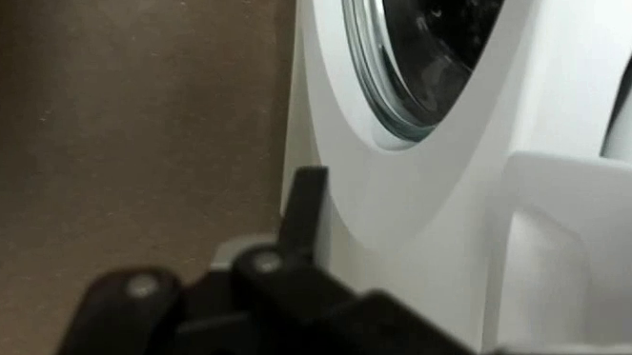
depth diff the spot at pixel 250,141 - the spot at pixel 284,288 ... 78.3 centimeters
distance camera to the spot at pixel 497,160 ... 22.9 centimeters
nearer item, the spot at pixel 114,318 vs the spot at pixel 234,76 ... the spot at pixel 114,318
farther from viewpoint the spot at pixel 494,206 vs the spot at pixel 107,242 ... the spot at pixel 107,242
